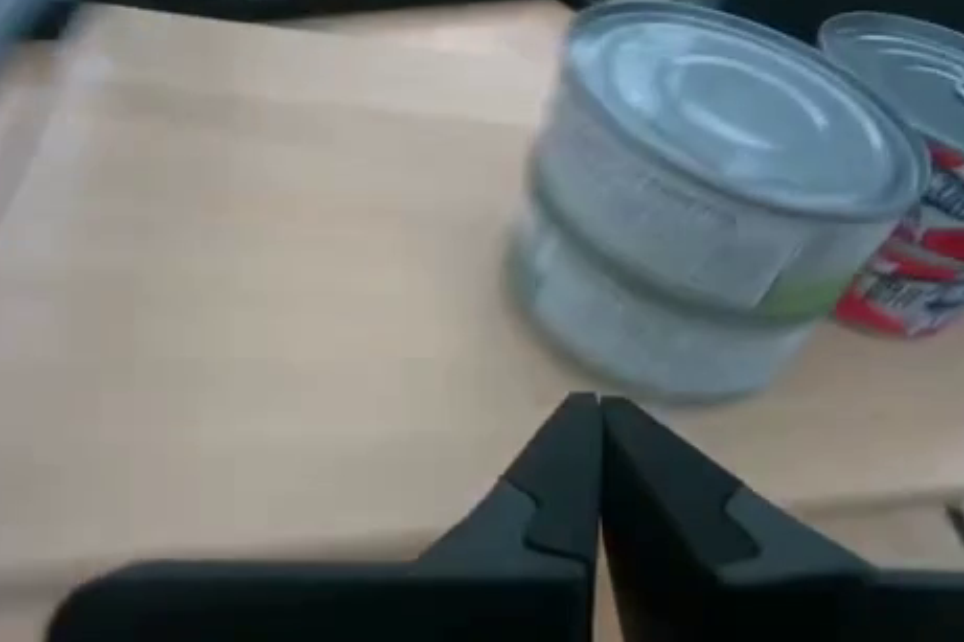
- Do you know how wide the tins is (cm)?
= 7.5
